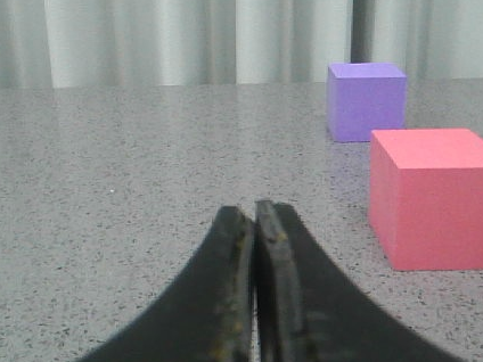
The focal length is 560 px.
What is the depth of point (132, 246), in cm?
33.2
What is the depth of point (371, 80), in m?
0.48
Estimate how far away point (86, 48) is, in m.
0.70
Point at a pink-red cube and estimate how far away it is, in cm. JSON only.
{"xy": [440, 197], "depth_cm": 29.0}
